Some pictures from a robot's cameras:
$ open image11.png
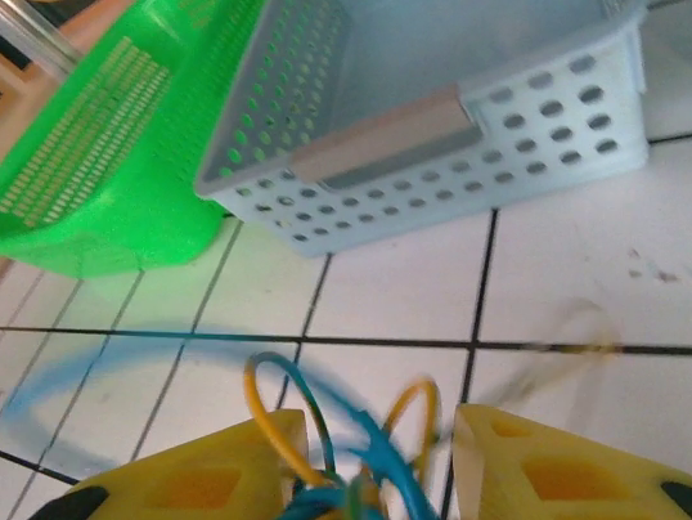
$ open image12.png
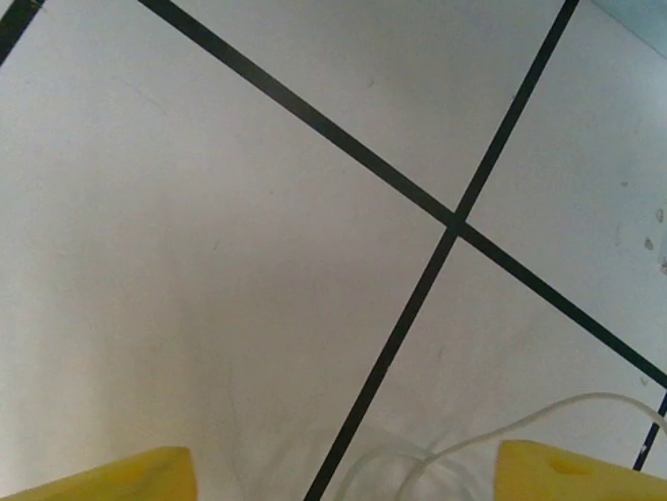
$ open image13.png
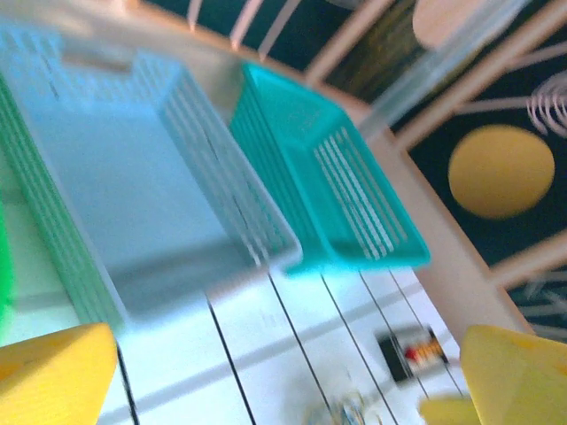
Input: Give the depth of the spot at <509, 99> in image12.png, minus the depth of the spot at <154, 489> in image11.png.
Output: 7.2 cm
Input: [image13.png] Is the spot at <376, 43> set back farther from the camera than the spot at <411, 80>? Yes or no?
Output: no
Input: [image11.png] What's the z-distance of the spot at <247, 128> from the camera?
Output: 29.7 cm
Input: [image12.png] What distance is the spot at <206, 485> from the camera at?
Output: 11.2 cm
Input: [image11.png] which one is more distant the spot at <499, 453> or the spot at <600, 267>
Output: the spot at <600, 267>
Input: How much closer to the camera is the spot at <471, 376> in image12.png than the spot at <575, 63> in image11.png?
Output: 3.1 cm
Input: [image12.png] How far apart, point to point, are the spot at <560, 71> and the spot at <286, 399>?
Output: 11.1 cm
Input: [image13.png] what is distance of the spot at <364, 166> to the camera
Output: 63.1 cm
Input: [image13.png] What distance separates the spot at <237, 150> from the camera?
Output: 41.1 cm
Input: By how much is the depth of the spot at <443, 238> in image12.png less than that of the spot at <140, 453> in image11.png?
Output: 17.0 cm
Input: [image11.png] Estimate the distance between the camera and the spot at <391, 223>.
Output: 26.6 cm
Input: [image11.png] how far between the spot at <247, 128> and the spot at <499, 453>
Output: 26.1 cm
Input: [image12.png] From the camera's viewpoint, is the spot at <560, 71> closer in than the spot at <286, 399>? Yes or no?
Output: no
